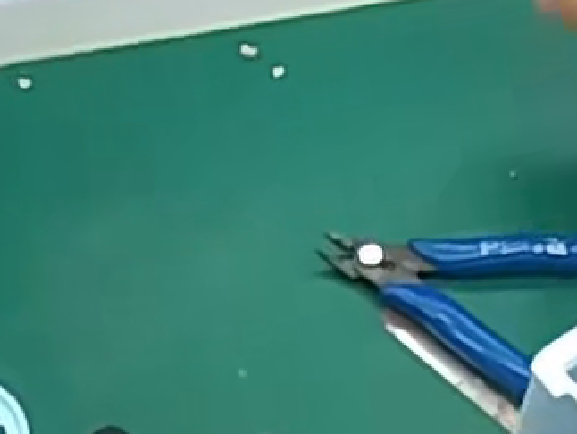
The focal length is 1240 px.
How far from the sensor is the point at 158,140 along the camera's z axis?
470mm

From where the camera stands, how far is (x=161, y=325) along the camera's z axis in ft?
1.38

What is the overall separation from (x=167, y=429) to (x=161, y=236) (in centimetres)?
7.7

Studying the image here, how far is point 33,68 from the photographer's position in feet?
1.63

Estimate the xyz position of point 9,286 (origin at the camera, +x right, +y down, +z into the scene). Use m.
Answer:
(-0.093, 0.024, 0.434)

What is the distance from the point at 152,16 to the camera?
0.51 m

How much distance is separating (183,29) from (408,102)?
0.10 m

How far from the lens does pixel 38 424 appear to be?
0.40 m

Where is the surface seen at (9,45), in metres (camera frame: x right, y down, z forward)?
(-0.108, -0.067, 0.505)

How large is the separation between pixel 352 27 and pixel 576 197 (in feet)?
0.38

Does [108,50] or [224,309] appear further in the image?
[108,50]

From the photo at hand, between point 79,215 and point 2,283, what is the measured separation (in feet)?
0.12

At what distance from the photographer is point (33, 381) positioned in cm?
40.7

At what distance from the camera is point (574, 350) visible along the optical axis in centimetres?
22.3

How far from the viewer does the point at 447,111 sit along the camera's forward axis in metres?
0.48

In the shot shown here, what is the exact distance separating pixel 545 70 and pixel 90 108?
0.18 metres

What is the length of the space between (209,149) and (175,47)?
0.06 metres

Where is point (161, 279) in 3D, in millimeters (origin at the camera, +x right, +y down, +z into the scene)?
(-43, 21, 432)

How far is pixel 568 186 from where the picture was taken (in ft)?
1.50

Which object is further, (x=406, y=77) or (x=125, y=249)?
(x=406, y=77)

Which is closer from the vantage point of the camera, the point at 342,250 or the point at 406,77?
the point at 342,250
